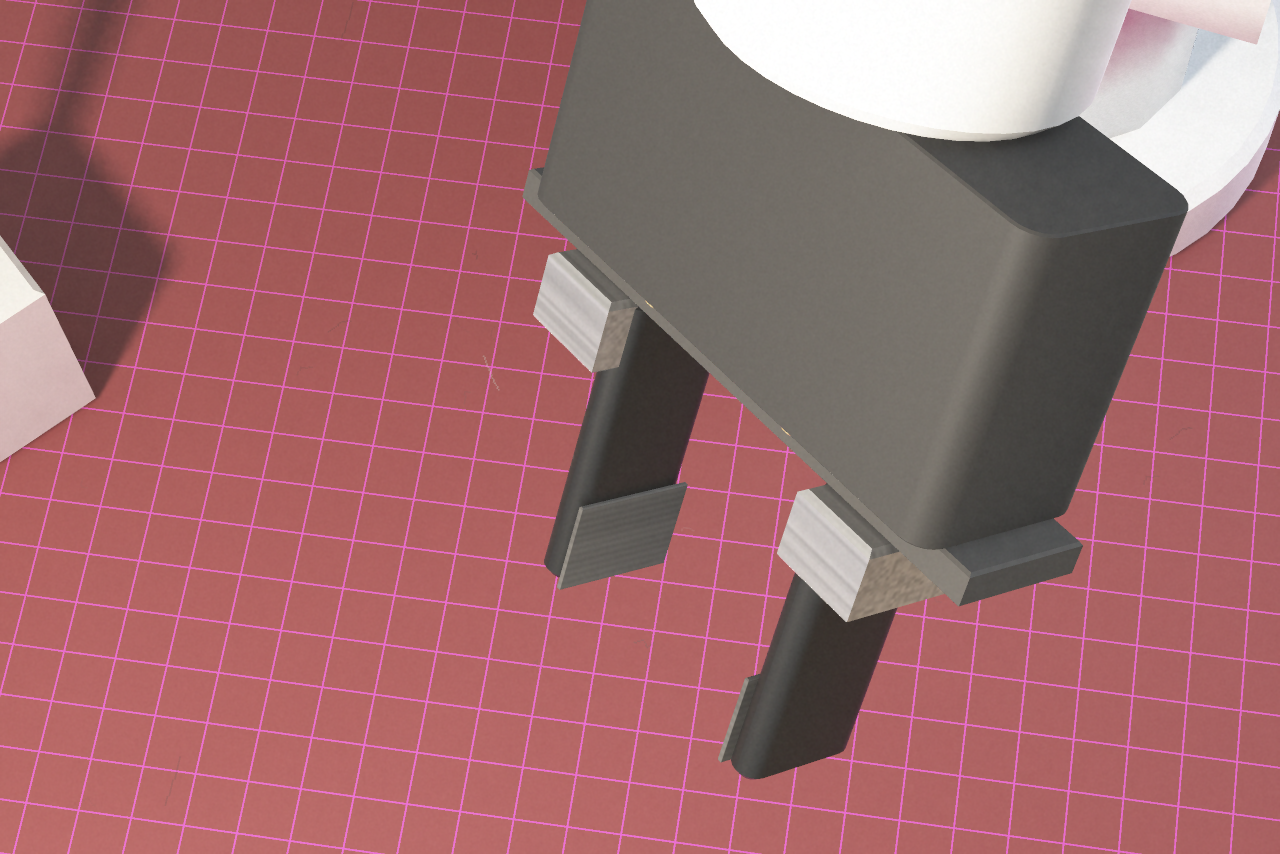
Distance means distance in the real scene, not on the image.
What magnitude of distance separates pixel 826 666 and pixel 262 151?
0.49m

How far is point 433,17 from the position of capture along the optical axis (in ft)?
2.94

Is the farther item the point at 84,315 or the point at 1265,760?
the point at 84,315

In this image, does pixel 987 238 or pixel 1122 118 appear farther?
pixel 1122 118

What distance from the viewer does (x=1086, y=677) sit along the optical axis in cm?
80.0

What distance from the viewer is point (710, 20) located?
1.253ft

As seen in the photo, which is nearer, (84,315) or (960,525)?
(960,525)

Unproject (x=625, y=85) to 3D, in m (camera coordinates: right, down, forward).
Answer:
(-0.002, -0.051, 0.421)

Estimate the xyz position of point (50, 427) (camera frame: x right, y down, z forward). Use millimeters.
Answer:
(-175, 0, 839)

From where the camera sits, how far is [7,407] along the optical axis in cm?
81.4

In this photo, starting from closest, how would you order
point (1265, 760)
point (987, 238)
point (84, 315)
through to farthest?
point (987, 238), point (1265, 760), point (84, 315)

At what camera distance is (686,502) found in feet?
2.71

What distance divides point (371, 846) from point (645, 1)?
1.379 feet

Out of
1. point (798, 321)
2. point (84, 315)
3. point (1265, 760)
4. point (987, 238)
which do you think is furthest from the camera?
point (84, 315)

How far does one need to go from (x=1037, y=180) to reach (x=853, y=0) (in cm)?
3.5

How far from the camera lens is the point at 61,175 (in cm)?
87.7

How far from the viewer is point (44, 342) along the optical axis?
2.624 ft

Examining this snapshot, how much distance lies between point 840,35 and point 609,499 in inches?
4.60

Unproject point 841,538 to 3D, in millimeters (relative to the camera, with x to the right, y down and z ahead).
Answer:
(29, 16, 401)

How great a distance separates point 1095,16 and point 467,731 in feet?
1.51

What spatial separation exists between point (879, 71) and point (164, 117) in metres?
0.55

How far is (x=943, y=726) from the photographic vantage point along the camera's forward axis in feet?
2.61

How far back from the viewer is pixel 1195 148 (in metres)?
0.83
